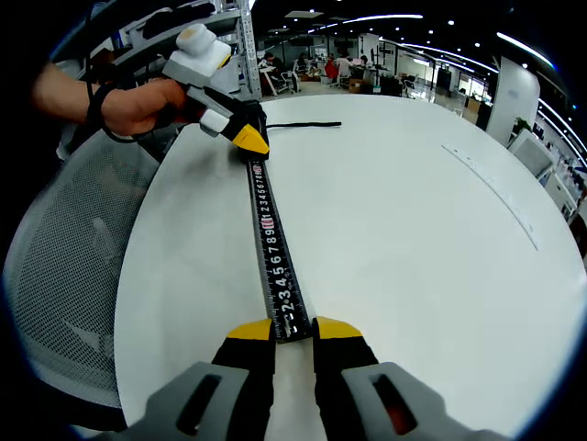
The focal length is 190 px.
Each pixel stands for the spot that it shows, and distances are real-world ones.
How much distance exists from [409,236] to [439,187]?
0.12 m

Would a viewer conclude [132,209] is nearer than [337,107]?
Yes

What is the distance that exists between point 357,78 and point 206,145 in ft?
17.54

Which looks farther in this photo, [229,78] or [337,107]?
[229,78]

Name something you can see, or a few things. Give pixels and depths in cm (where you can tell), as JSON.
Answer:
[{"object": "grey mesh chair", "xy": [64, 294]}, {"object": "blade", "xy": [271, 231], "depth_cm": 17.3}]

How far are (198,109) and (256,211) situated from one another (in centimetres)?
14.2

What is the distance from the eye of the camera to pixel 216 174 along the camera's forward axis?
0.860 feet

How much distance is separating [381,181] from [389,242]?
0.310 ft

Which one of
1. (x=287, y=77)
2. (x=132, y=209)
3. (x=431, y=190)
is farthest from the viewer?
(x=287, y=77)

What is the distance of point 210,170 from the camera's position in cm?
27.3

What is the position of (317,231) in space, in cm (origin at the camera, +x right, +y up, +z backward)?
(2.0, -0.4, -18.2)

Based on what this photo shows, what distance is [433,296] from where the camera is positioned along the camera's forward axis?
128 millimetres

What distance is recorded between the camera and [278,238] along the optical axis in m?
0.17

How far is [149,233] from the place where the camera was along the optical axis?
0.646 ft

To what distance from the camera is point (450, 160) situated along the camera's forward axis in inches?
10.49

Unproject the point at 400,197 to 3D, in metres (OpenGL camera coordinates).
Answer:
(0.122, 0.034, -0.205)

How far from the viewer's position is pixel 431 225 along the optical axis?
0.17 m

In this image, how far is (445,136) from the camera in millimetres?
346
